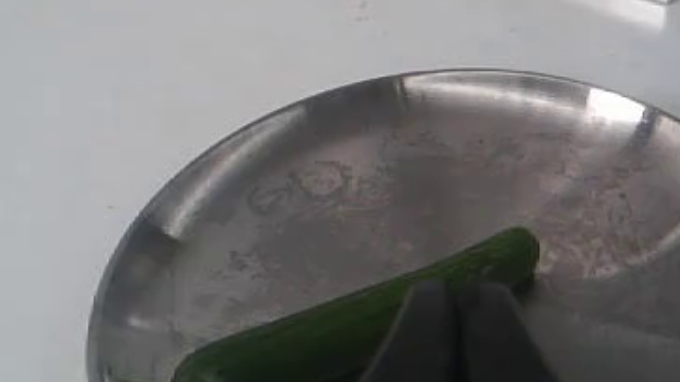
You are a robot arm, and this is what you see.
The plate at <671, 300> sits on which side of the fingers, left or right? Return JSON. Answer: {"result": "right"}
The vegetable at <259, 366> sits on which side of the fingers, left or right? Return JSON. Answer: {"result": "left"}
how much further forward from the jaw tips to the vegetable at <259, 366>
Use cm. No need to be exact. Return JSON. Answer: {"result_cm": 15}
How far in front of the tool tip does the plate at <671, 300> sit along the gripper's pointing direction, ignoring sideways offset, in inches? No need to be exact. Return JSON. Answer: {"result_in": 7}
